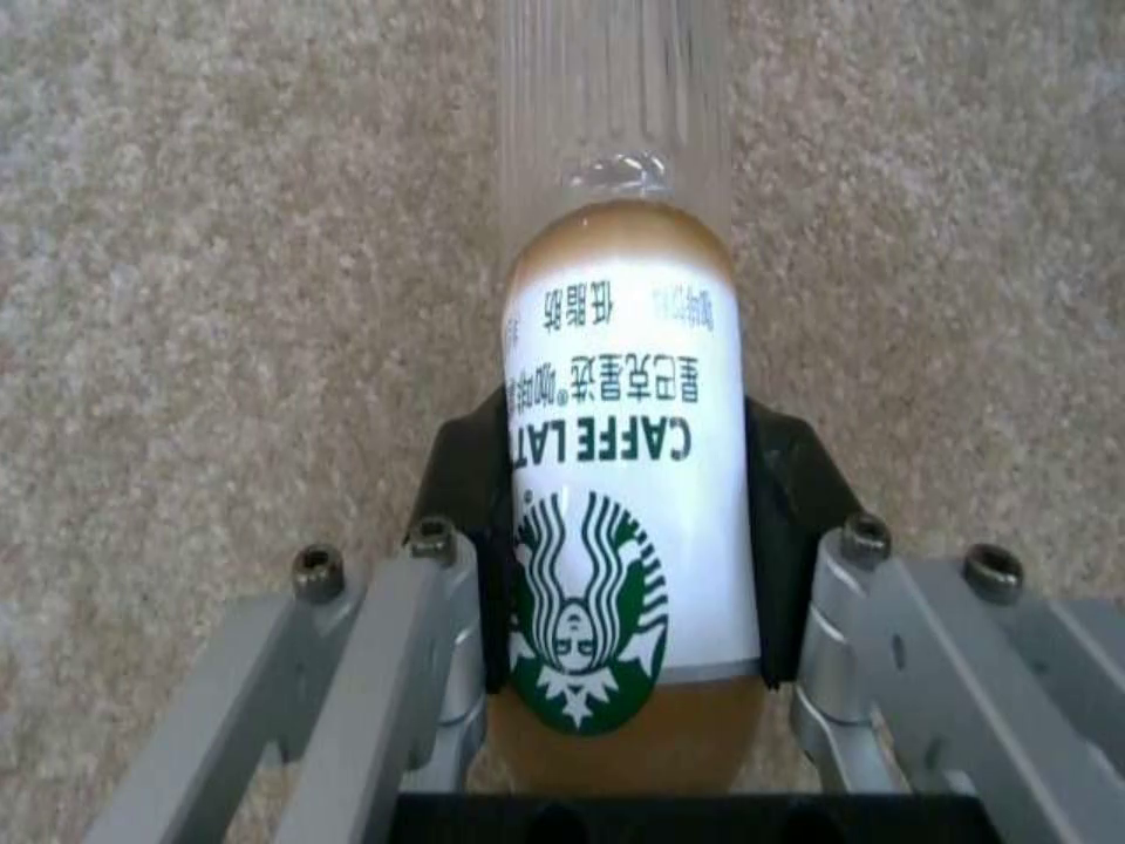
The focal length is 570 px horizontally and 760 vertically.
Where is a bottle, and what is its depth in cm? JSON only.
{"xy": [634, 689], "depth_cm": 9.2}
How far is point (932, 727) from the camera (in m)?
0.067
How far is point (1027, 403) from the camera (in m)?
0.139
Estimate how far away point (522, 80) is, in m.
0.120
